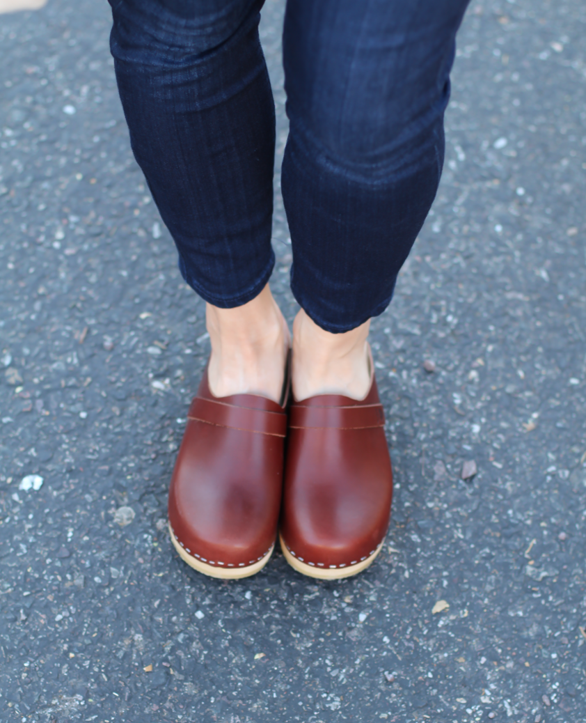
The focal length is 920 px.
**In the real world, how wide is the pair of brown leather clogs, in millimeters?**
approximately 203 mm

**will need to grip the brown leather clog at (227, 483), how wide is it
Answer in millimeters.**
approximately 99 mm

